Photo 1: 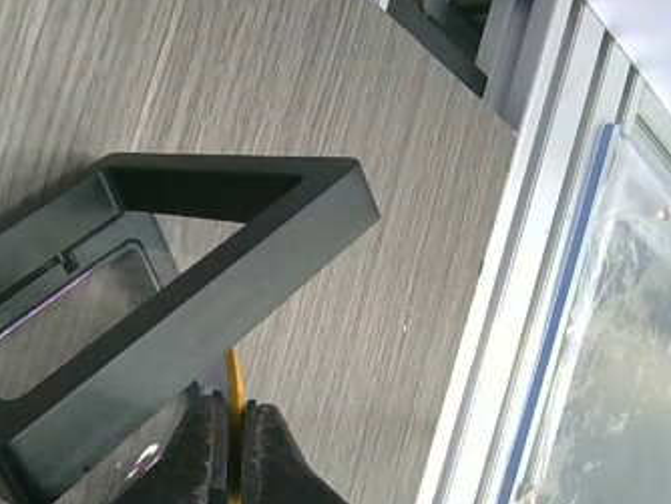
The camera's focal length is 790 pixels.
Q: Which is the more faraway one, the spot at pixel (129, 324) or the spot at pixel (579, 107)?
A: spot at pixel (579, 107)
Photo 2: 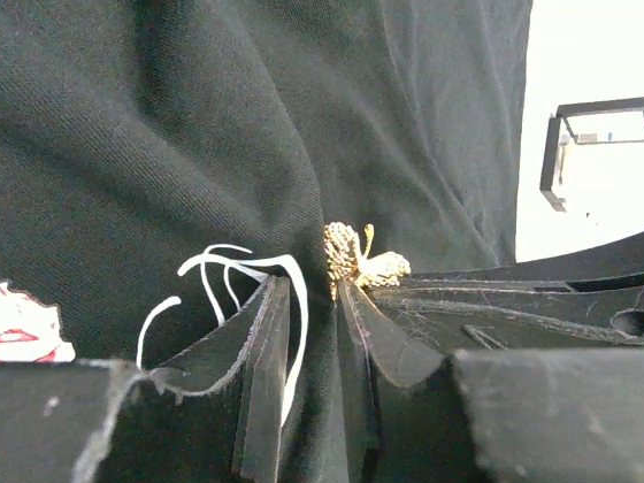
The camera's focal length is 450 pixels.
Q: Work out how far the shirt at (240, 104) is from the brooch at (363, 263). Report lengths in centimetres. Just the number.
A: 6.4
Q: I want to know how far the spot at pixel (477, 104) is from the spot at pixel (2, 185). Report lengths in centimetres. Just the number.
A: 24.6
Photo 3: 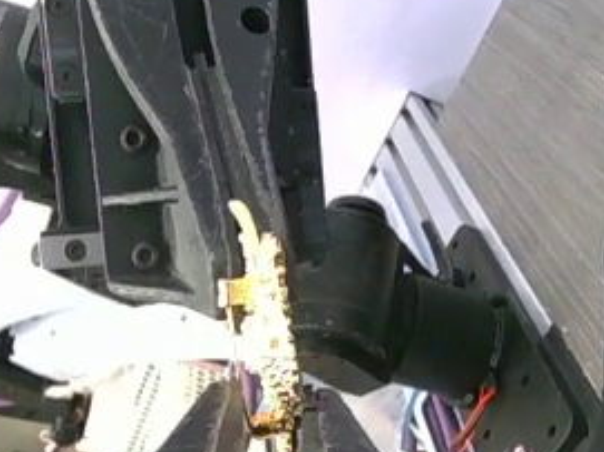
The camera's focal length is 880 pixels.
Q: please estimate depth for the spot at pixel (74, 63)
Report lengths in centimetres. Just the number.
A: 22.9
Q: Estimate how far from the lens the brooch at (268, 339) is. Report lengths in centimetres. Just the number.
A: 14.8
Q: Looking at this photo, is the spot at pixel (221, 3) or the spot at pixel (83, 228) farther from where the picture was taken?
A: spot at pixel (83, 228)
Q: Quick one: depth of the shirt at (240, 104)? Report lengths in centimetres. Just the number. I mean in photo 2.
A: 12.1
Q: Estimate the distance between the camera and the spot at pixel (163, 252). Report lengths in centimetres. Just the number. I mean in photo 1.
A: 17.6
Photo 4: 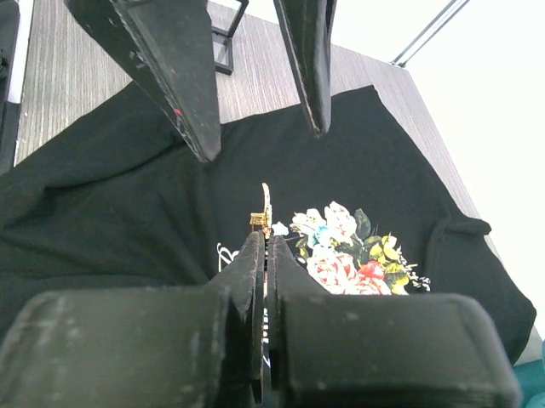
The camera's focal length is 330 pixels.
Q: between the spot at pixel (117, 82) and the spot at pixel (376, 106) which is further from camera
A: spot at pixel (376, 106)
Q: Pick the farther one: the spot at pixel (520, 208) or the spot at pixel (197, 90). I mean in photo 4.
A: spot at pixel (520, 208)
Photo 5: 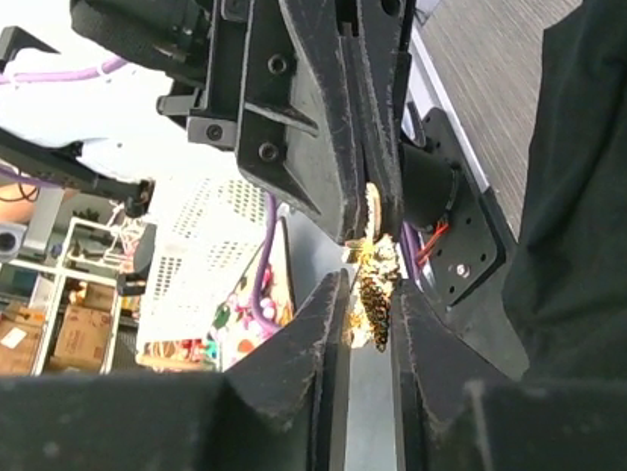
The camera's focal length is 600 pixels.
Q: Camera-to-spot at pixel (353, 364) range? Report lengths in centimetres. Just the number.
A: 58.1
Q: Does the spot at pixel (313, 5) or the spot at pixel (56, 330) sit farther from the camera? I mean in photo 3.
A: spot at pixel (313, 5)
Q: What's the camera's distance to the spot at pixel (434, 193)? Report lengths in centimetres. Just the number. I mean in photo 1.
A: 26.8
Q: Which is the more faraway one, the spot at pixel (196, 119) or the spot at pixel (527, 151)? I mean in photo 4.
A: spot at pixel (527, 151)
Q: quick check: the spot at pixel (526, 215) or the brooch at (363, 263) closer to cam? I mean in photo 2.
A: brooch at (363, 263)
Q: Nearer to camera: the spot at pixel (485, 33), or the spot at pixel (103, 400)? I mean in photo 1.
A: spot at pixel (103, 400)
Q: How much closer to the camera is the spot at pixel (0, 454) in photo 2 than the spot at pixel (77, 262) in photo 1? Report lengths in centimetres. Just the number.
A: 12.8
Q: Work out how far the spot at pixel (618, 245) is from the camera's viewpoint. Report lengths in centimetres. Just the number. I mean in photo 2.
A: 14.2
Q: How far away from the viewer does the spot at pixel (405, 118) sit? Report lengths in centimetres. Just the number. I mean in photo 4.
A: 65.2
